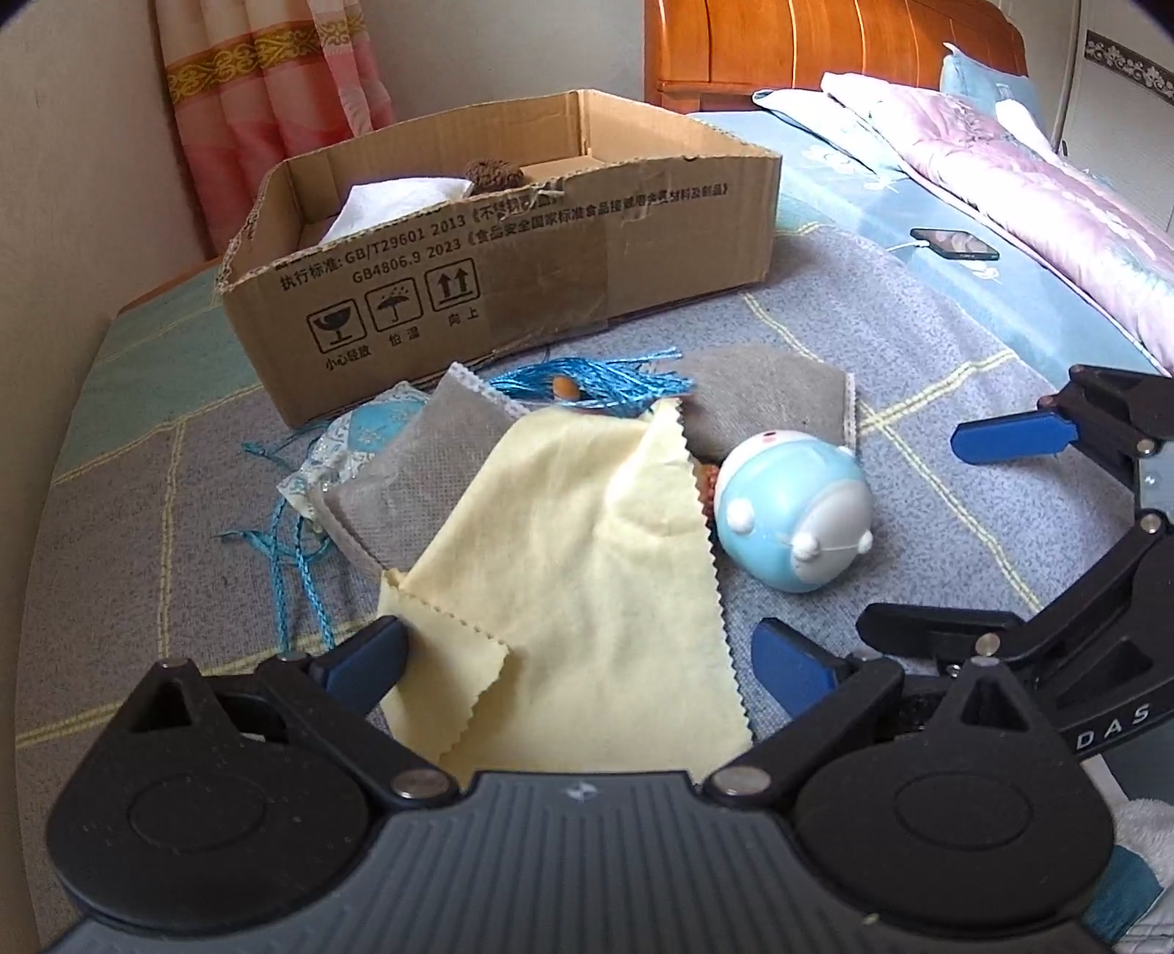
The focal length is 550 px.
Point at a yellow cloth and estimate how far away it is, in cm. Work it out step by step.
Position in the image: (580, 558)
Opposite edges: (378, 606), (717, 589)
Apparent size = √((717 − 378)² + (606 − 589)²) = 339 px
Physical size ≈ 9.7 cm
Distance from the camera = focal length × physical size ÷ apparent size = 550 × 9.7 ÷ 339 = 15.7 cm
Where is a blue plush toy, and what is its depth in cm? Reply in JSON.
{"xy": [797, 511], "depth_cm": 13.3}
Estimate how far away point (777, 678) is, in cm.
11.9
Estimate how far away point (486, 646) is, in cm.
14.1
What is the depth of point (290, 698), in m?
0.074
